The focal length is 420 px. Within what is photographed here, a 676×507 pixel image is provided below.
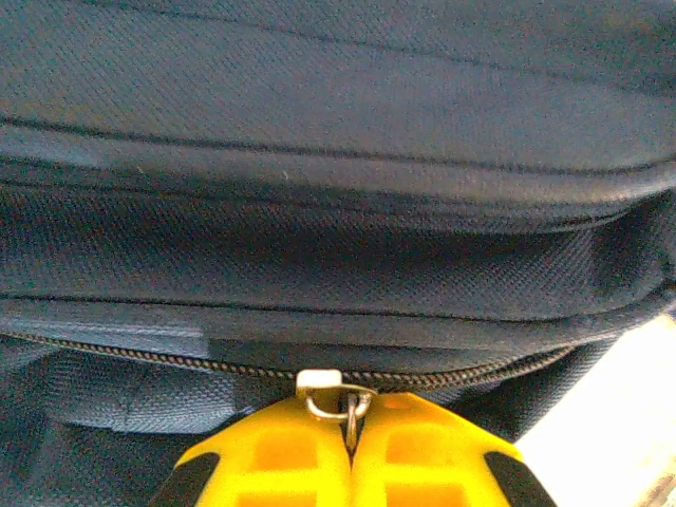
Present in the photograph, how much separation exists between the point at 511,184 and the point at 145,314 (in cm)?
7.6

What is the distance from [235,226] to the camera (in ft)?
0.267

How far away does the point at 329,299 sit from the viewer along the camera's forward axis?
0.265ft

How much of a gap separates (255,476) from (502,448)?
37 millimetres

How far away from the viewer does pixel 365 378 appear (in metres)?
0.088

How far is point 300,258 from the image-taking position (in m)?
0.081

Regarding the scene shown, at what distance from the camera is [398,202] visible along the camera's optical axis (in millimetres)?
80

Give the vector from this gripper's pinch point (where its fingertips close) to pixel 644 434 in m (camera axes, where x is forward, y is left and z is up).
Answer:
(0.134, -0.166, -0.065)

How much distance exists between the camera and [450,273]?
83mm

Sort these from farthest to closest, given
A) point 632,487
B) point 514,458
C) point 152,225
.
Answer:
point 632,487, point 152,225, point 514,458

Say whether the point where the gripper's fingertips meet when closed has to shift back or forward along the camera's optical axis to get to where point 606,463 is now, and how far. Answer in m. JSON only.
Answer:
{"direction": "forward", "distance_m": 0.129}

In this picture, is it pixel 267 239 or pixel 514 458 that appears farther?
pixel 267 239

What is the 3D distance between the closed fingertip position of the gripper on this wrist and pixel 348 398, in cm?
1.5

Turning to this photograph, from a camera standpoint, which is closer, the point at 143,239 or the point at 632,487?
the point at 143,239

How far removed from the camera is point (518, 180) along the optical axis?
0.079 m

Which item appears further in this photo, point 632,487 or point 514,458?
point 632,487

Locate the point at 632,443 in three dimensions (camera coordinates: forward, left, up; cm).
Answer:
(22.5, -15.9, -10.4)

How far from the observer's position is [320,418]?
2.89 inches

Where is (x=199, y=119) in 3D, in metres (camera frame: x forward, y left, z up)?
(0.077, 0.027, 0.025)

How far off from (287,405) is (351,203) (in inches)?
1.59

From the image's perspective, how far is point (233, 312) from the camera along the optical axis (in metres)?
0.081

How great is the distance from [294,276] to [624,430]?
0.236m

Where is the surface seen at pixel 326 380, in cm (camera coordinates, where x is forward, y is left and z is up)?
(8.7, 0.3, -2.7)

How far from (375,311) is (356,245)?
1.3 cm

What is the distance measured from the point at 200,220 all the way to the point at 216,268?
10 millimetres

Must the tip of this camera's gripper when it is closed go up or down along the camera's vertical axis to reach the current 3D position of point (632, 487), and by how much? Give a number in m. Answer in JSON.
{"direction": "down", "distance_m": 0.092}

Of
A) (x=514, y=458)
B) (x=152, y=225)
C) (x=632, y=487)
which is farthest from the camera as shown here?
(x=632, y=487)
